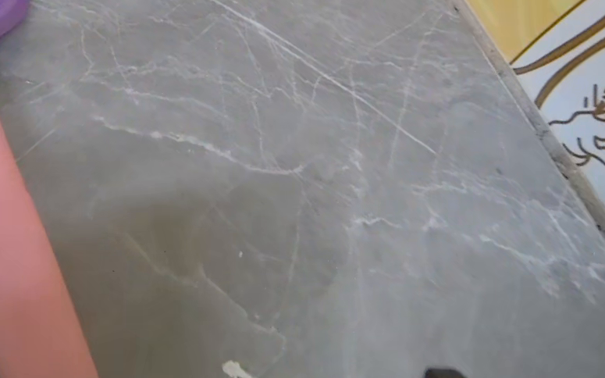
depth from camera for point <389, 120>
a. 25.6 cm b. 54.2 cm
a
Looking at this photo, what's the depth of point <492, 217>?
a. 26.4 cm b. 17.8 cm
a
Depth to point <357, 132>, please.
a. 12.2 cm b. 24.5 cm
b
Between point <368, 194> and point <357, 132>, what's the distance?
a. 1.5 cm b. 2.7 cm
b
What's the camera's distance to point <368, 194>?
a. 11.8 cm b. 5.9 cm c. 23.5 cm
c
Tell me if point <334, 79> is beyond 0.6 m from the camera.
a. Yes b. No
b
